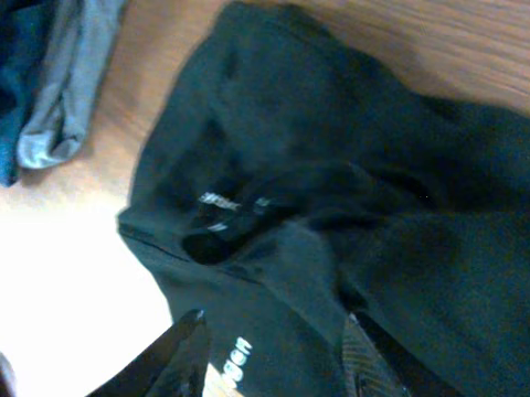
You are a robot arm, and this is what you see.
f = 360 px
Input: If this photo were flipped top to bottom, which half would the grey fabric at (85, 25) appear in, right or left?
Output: left
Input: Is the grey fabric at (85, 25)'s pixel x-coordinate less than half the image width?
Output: yes
